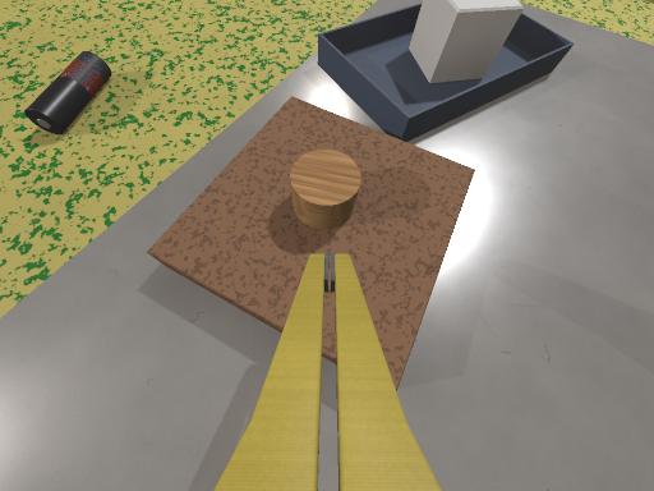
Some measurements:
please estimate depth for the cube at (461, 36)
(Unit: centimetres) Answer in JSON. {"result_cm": 21}
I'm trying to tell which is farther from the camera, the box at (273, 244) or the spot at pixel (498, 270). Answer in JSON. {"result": "spot at pixel (498, 270)"}
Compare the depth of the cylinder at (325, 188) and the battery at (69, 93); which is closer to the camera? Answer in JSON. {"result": "cylinder"}
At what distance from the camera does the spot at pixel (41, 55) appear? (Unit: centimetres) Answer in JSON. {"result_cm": 24}
